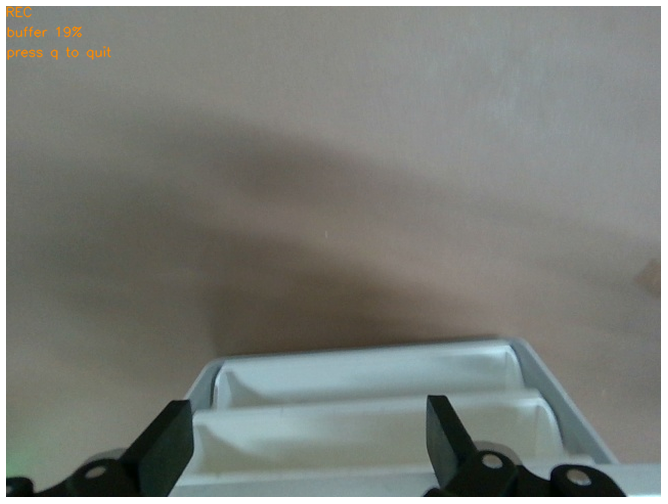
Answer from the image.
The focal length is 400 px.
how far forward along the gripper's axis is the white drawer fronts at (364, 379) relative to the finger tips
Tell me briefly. About 17.7 cm along the axis.
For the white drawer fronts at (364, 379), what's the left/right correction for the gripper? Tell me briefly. I'd say 3.4 cm to the right.
